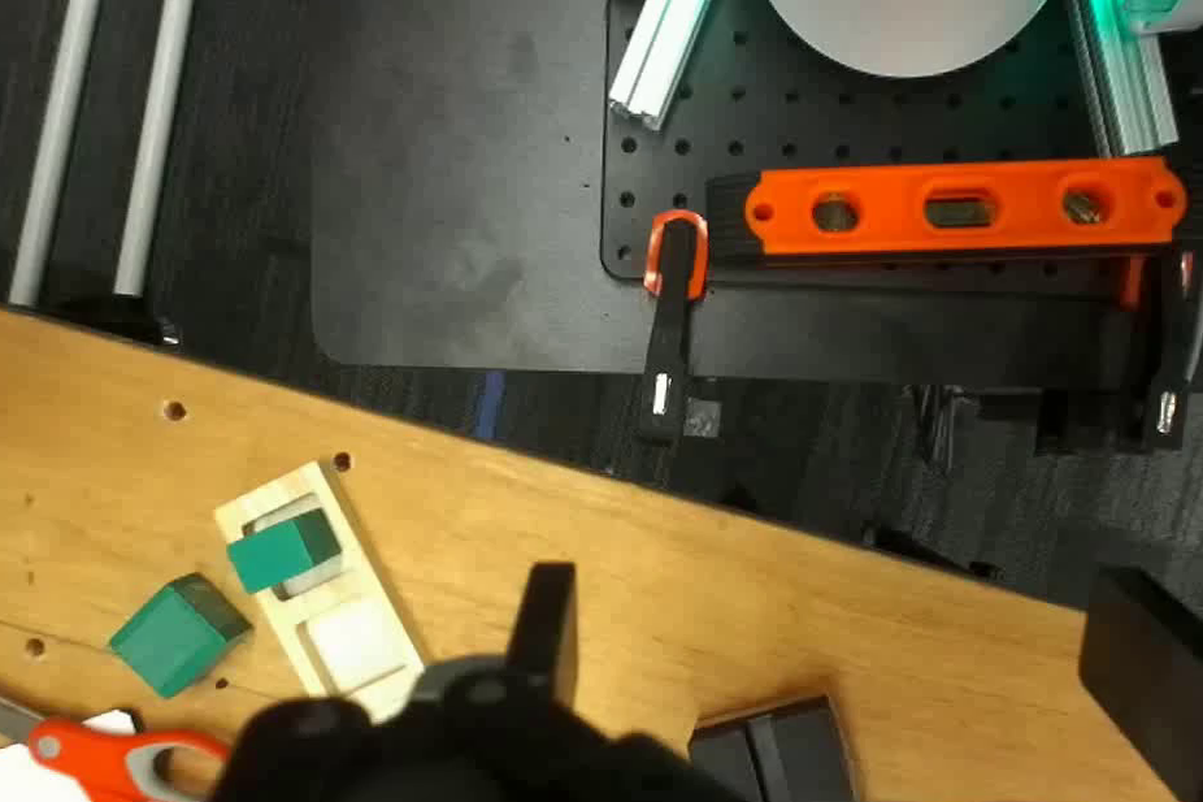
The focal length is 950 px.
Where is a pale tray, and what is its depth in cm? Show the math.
Location: (354, 644)
Edges: (271, 629), (377, 576)
Span in the image = √((377 − 271)² + (629 − 576)²) = 119 px
True span ≈ 5.6 cm
Distance = focal length × true span / span in the image = 950 × 5.6 / 119 = 44.7 cm
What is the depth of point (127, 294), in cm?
141.5
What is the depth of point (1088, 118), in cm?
42.2
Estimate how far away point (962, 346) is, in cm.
43.6
